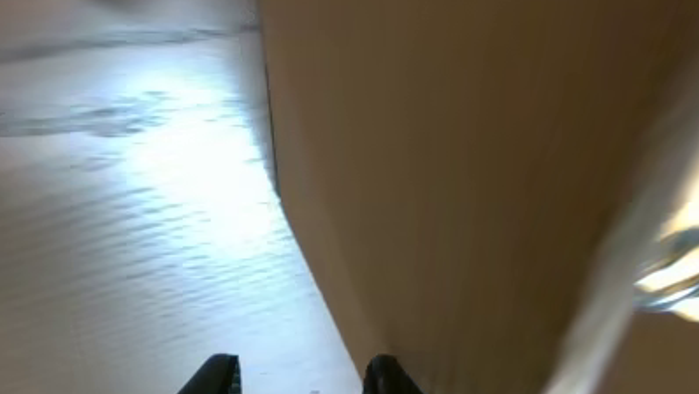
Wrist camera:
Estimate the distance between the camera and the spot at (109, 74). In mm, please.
Maybe 121 millimetres.
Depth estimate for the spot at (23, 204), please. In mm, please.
About 132 millimetres from the camera.
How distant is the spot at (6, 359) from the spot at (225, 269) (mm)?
70 millimetres
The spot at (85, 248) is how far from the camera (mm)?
That's 147 millimetres.
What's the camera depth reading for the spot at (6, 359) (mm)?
The depth is 161 millimetres.
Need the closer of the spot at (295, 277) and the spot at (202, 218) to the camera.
The spot at (202, 218) is the nearer one.
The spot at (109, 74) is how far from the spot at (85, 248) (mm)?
Around 52 millimetres, point to point.
